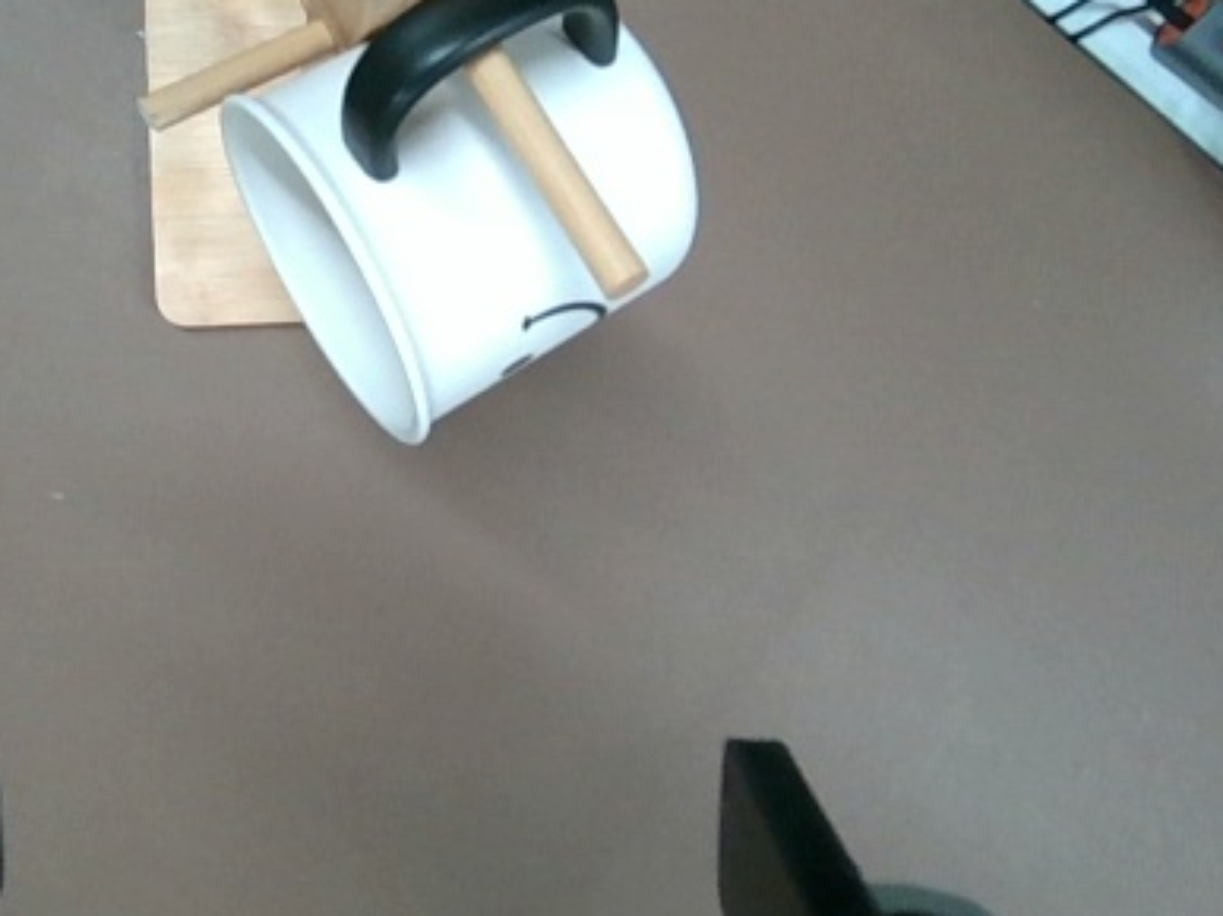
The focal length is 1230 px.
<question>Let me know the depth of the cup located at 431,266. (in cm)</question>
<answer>26.3 centimetres</answer>
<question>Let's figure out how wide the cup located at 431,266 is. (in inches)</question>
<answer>4.4 inches</answer>
